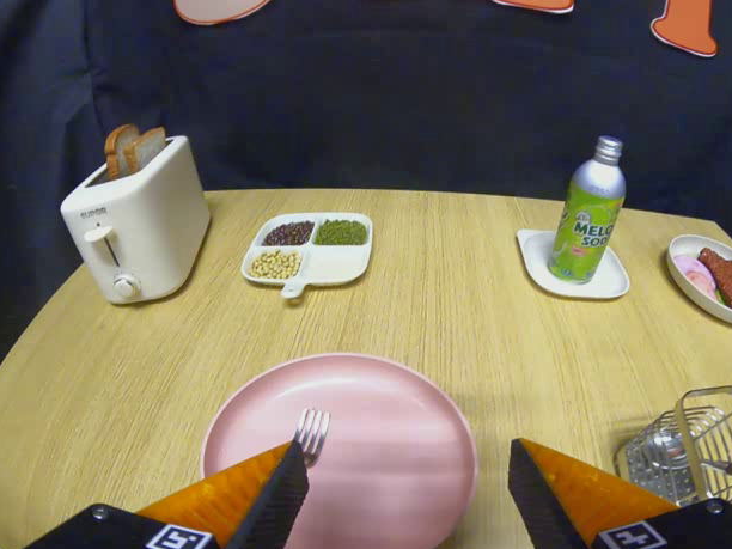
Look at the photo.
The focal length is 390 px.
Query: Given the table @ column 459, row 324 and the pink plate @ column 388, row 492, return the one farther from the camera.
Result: The table
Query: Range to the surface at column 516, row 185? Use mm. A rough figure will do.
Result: 698 mm
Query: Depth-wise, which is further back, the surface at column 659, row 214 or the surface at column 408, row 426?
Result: The surface at column 659, row 214
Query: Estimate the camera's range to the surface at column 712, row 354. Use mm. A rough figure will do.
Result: 305 mm
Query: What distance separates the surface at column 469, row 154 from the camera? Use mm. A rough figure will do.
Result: 676 mm
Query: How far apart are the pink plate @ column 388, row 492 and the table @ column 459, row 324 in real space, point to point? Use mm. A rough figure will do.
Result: 206 mm
